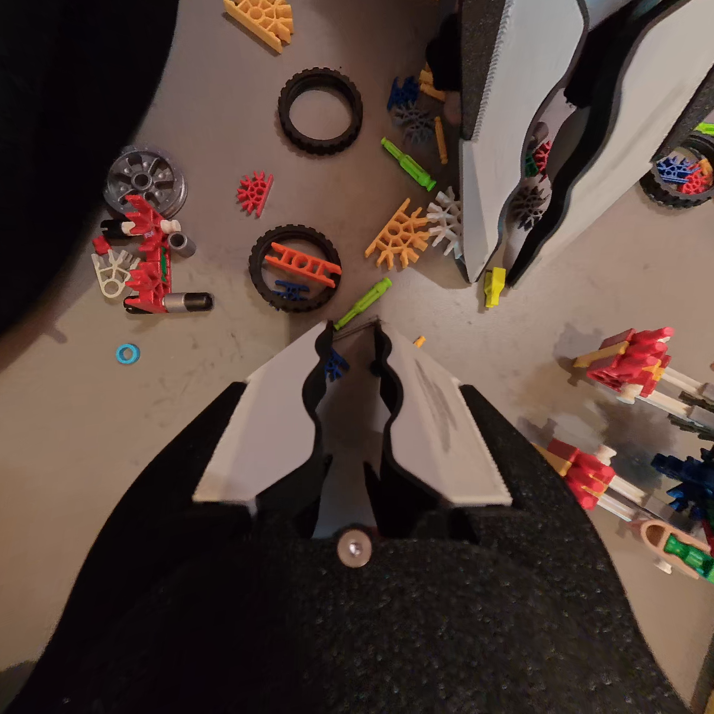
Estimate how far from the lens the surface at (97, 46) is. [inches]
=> 5 in.
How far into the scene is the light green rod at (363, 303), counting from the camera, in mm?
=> 151 mm.
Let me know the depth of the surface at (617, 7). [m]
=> 0.10 m.
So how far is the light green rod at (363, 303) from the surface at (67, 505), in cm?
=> 17 cm.
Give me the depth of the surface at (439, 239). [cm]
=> 16 cm.
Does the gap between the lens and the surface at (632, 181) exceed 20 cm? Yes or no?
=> No.
